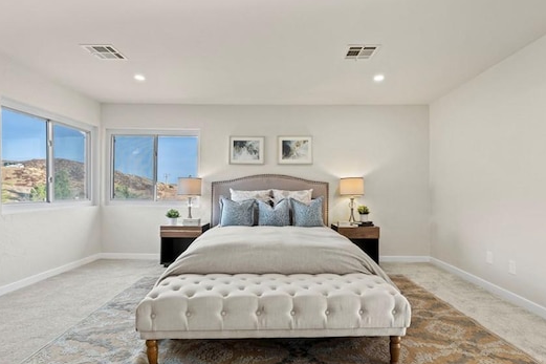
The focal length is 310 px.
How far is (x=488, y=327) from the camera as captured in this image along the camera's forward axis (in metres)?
2.36

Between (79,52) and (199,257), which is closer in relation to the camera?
(199,257)

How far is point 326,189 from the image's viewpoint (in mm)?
4746

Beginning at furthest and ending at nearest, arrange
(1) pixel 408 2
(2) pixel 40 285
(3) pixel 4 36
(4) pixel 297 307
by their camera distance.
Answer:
(2) pixel 40 285, (3) pixel 4 36, (1) pixel 408 2, (4) pixel 297 307

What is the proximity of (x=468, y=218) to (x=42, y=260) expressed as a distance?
523 centimetres

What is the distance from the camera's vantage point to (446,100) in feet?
14.0

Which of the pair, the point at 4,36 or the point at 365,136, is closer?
the point at 4,36

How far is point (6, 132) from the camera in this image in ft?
11.3

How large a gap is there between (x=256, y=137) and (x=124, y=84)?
75.6 inches

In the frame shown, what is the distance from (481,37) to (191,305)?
10.5 feet

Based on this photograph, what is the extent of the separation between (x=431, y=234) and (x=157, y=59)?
14.5 ft

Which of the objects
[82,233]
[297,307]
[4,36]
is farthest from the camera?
[82,233]

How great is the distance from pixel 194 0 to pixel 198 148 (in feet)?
9.26

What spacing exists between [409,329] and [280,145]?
320 centimetres

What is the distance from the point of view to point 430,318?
99.5 inches

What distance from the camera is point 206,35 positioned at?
274cm

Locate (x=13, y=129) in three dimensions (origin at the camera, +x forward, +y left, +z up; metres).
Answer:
(3.55, 2.91, 0.58)

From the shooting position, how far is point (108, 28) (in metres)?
2.66

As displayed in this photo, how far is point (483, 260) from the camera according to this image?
338 centimetres

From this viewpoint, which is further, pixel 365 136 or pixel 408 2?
pixel 365 136

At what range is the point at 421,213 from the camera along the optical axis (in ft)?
15.5

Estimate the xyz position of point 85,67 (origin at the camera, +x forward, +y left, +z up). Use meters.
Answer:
(3.52, 2.07, 1.26)

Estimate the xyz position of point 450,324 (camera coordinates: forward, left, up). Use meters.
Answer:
(2.40, -1.45, -1.16)
